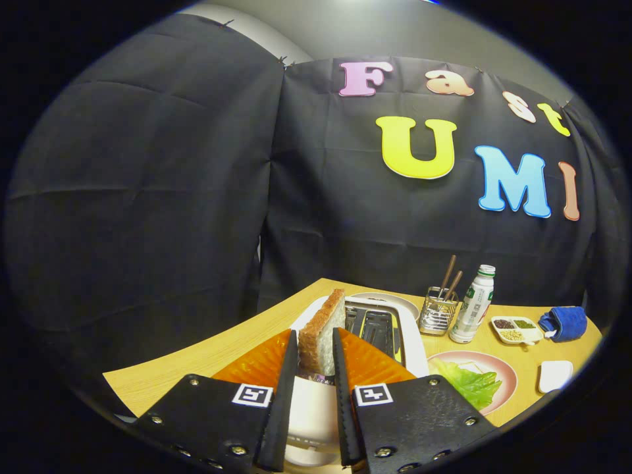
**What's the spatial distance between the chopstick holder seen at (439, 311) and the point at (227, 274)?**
about 28.5 inches

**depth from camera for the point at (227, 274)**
about 29.9 inches

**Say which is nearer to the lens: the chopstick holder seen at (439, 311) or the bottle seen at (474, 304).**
the bottle

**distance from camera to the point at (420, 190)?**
about 27.6 inches

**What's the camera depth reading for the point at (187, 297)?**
about 23.8 inches

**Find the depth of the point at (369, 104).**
about 29.3 inches

